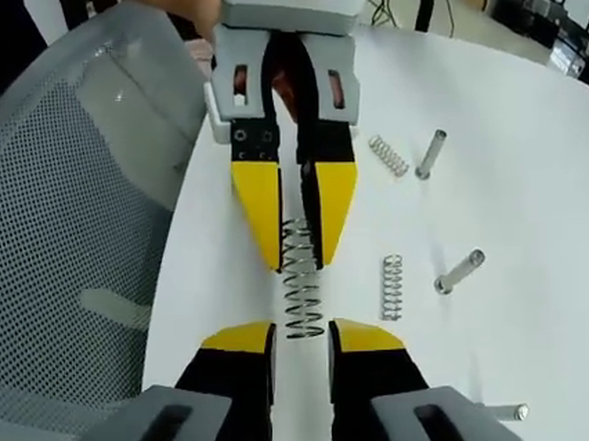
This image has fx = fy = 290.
In the comparison between the spot at pixel column 220, row 22 and the spot at pixel column 499, row 13, the closer to the camera is the spot at pixel column 220, row 22.
The additional distance from the camera to the spot at pixel column 444, row 335, beyond the spot at pixel column 232, row 78, is 2.5 inches.
Seen from the camera, the spot at pixel column 73, row 249 lies at a depth of 7.1 inches.
The distance from the camera to the spot at pixel column 91, row 390 comes out to 6.3 inches.
The depth at the spot at pixel column 472, row 367 is 7.0 inches.
The straight-line distance between the spot at pixel column 232, row 78 and the spot at pixel column 472, row 367 is 10.1 inches.
